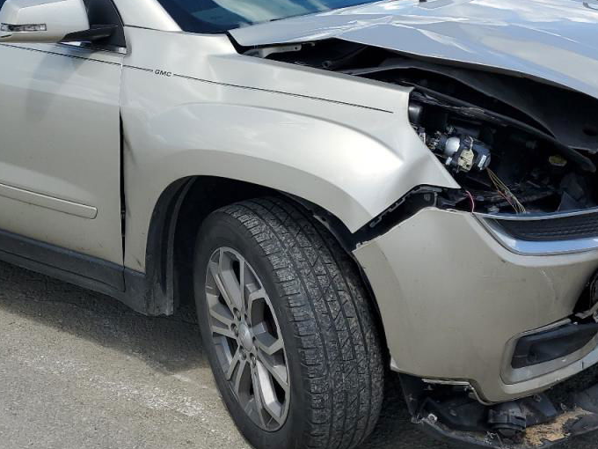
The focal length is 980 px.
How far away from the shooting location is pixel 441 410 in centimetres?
288

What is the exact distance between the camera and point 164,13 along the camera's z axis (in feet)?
10.7

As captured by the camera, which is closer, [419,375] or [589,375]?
[419,375]

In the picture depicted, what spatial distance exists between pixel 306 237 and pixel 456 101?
22.8 inches

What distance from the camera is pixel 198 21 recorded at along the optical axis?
327 cm

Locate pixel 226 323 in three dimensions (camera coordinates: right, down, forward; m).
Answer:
(-0.24, 0.33, 3.24)

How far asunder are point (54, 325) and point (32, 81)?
3.99ft

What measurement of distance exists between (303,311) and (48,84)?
1322 mm

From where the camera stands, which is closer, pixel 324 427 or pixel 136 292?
pixel 324 427

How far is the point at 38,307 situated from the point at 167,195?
149 centimetres

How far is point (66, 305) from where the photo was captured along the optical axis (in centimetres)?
442

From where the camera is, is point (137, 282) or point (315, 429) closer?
point (315, 429)

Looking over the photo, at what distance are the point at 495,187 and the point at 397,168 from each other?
0.34m

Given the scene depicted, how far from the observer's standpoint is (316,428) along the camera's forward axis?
9.52 ft

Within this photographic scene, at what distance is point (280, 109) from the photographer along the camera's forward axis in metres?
2.89

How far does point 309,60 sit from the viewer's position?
122 inches

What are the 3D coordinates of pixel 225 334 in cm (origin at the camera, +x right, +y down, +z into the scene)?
(-25, 36, 326)

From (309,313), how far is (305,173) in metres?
0.40

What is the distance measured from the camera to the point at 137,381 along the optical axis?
12.2 ft

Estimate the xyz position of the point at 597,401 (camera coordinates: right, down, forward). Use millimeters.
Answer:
(884, 525, 3049)

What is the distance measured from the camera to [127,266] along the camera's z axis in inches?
135
